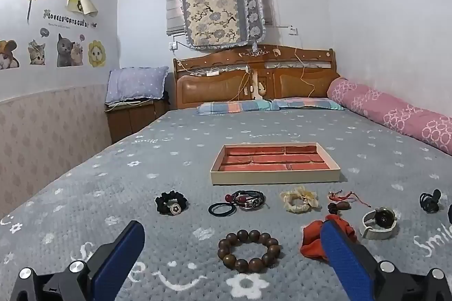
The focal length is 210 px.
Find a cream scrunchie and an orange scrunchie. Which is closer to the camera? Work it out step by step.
Cream scrunchie: at (299, 203), depth ≈ 43.1 cm
Orange scrunchie: at (314, 243), depth ≈ 27.8 cm
Depths: 27.8 < 43.1
Answer: orange scrunchie
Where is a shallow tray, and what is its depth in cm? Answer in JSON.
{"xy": [274, 178], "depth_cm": 51.5}
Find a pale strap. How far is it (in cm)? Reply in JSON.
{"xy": [380, 223], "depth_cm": 31.6}
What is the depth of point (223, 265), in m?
0.28
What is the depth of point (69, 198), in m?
0.47
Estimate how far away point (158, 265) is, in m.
0.28
